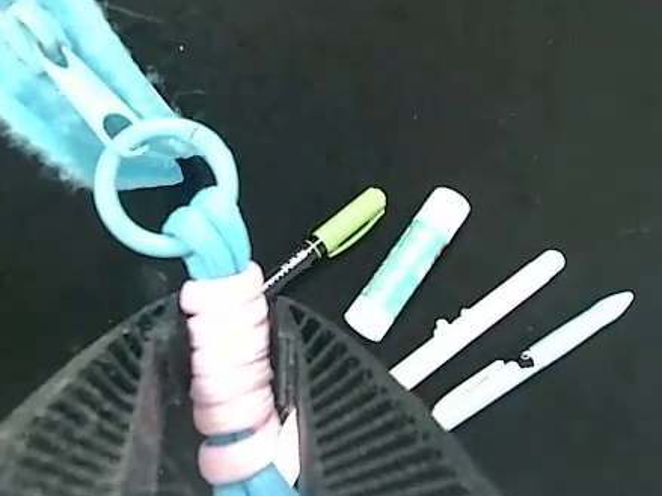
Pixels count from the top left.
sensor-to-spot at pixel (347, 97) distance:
337 millimeters.
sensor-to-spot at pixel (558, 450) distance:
331 millimeters.
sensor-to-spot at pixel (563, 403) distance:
334 millimeters.
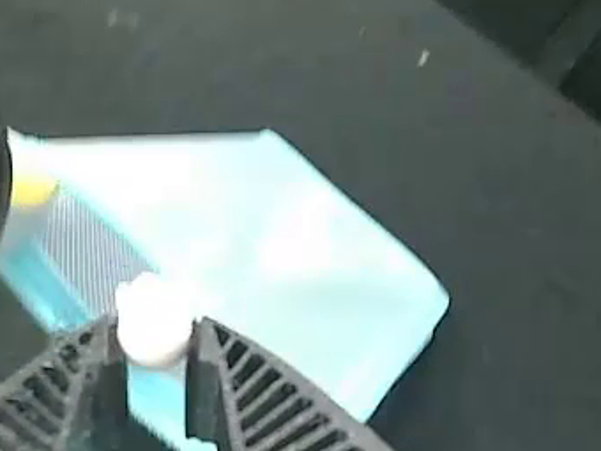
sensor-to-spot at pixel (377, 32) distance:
494 millimeters.
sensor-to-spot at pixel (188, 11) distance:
458 millimeters.
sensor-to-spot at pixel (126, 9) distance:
445 millimeters.
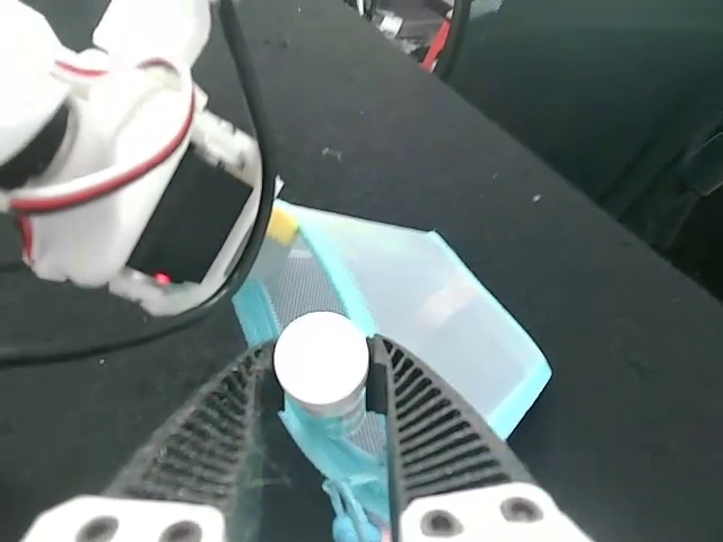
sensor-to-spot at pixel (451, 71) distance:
904 millimeters.
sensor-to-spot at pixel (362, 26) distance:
560 millimeters.
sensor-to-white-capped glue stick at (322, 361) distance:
119 millimeters.
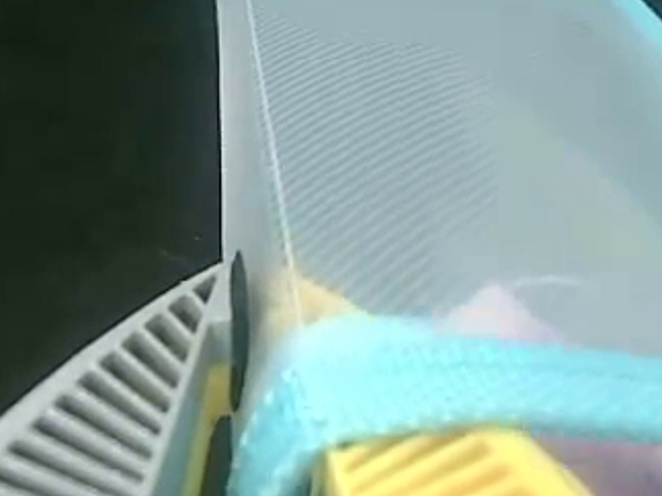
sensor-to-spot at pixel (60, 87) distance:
249 millimeters.
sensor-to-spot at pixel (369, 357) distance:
105 millimeters.
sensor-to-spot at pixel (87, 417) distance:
103 millimeters.
